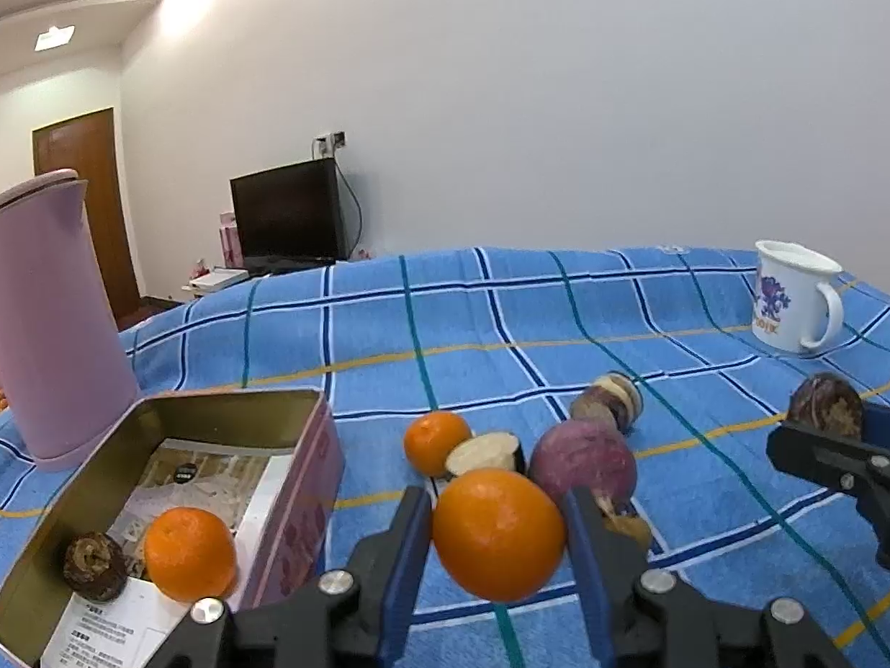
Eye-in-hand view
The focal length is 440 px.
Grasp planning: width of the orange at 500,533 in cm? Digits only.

3.8

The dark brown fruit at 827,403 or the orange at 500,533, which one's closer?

orange

